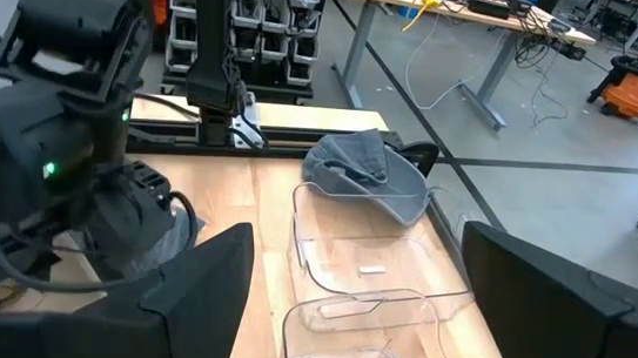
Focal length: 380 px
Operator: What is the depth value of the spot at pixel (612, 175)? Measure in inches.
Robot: 108.2 inches
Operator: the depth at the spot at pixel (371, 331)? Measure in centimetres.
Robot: 48.8 centimetres
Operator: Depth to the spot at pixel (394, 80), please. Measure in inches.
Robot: 123.2 inches
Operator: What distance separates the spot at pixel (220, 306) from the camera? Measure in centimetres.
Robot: 8.1 centimetres
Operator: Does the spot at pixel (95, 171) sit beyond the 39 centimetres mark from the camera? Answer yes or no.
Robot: no
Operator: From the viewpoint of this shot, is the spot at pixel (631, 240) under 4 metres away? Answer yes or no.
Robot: yes
